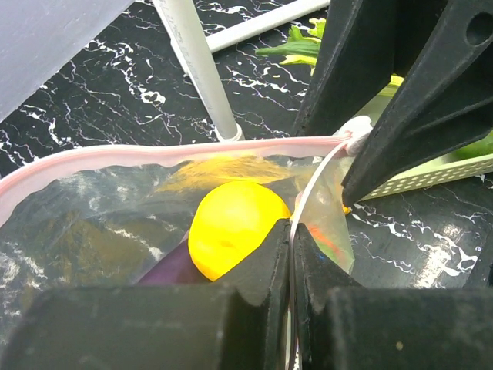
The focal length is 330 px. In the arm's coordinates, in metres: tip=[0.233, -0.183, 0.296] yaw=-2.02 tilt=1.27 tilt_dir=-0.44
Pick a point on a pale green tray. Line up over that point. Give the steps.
Pale green tray: pixel (476, 163)
Going straight down, the gripper lands at: (301, 290)
Error right in the image ≈ 0.206 m
Error up in the image ≈ 0.134 m
Image right, in the arm's axes = (cos(yaw), sin(yaw)) = (cos(-2.02), sin(-2.02)) = (-0.434, -0.901)
Image up, in the arm's axes = (-sin(yaw), cos(yaw)) = (0.901, -0.434)
Move = error right · image right + error up · image up = 0.206 · (-0.434, -0.901) + 0.134 · (0.901, -0.434) = (0.031, -0.244) m
Goal = tip + move = (0.233, -0.183) + (0.031, -0.244) = (0.264, -0.427) m
Distance to move = √(0.031² + (-0.244)²) = 0.246 m
Already lined up (within 0.02 m)? 0.246 ≥ 0.02, so no
